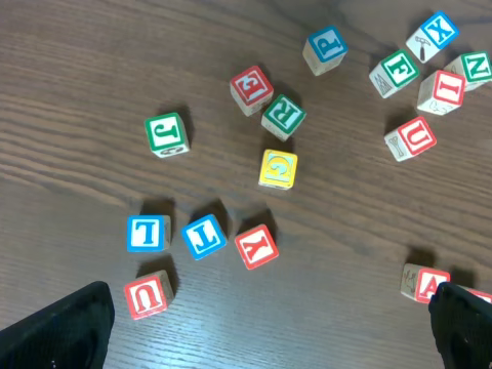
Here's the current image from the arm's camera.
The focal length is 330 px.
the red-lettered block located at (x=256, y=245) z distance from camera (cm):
28.6
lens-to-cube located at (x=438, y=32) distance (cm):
31.9
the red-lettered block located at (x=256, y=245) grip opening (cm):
3.0
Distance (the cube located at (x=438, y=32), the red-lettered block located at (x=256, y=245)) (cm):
26.7
